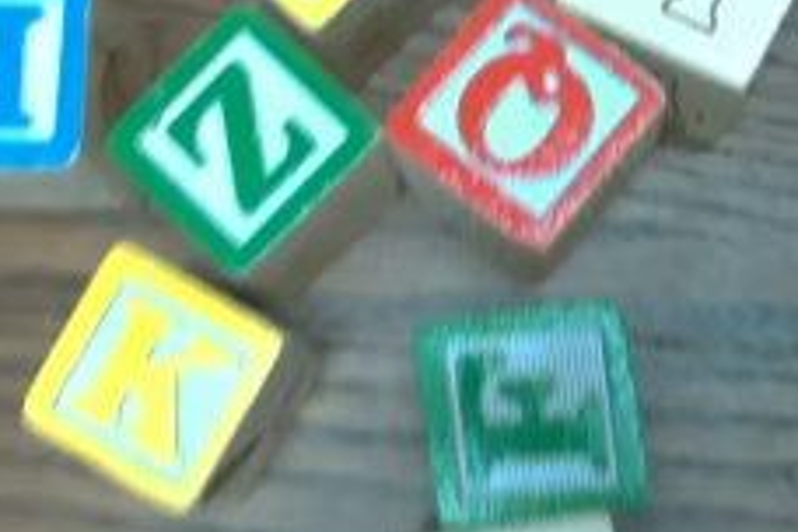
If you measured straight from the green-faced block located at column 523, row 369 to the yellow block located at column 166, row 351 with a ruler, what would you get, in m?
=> ~0.051 m
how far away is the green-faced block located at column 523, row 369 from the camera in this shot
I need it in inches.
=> ~6.2 in
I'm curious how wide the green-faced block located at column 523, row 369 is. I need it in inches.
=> ~1.1 in
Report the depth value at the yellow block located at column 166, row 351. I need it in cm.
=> ~16.3 cm
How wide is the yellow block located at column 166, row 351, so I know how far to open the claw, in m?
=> ~0.030 m
